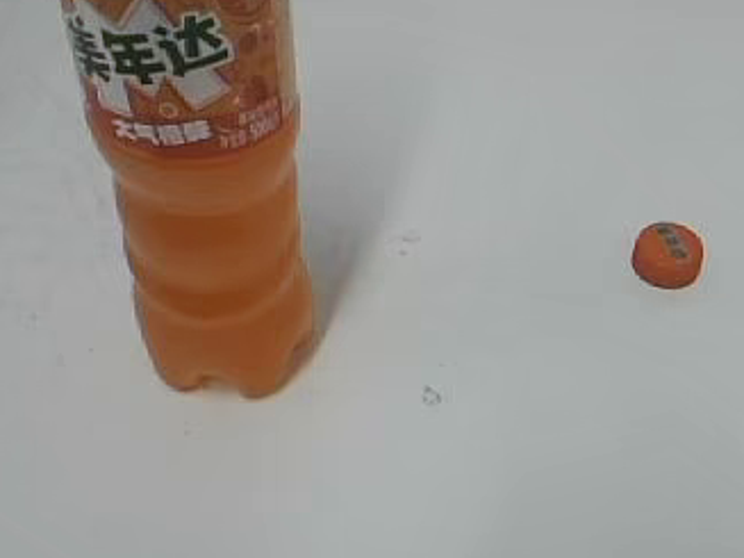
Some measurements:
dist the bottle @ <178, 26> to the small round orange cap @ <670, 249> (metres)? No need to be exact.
About 0.23 metres, straight-line.
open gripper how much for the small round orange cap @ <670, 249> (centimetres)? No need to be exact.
I'd estimate 3 centimetres.
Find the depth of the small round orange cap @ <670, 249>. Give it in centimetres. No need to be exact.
About 47 centimetres.
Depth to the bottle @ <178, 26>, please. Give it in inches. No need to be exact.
That's 12 inches.
